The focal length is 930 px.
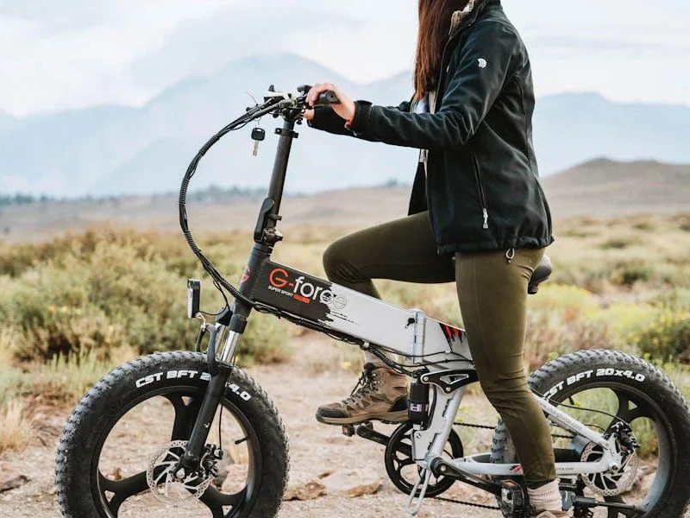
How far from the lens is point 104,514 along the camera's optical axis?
366 centimetres

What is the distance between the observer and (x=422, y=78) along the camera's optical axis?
362 centimetres

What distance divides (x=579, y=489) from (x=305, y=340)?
6.54 meters

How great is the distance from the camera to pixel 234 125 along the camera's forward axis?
3.41m

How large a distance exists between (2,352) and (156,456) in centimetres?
464

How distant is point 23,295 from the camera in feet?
30.3

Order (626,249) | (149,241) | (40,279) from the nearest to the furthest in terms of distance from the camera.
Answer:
(40,279), (149,241), (626,249)

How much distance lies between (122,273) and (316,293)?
6.57 m

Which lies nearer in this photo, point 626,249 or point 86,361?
point 86,361

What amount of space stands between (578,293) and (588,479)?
9.09 metres

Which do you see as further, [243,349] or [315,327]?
[243,349]

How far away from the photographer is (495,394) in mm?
3692

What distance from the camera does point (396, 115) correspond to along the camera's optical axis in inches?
127

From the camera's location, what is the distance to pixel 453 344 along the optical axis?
3907 millimetres

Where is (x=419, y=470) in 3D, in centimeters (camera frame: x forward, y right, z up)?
(394, 32, -90)

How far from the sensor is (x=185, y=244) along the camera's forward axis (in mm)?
15630

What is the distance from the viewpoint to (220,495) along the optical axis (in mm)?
3811

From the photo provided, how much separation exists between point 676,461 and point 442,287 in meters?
10.8

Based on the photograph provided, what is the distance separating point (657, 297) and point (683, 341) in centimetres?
490

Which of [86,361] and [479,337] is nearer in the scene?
[479,337]

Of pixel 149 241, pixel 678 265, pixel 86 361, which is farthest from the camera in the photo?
pixel 678 265

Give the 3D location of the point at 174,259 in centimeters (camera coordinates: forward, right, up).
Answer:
(1346, -246, -1)

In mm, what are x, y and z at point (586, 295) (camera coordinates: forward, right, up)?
(13548, 3527, -536)
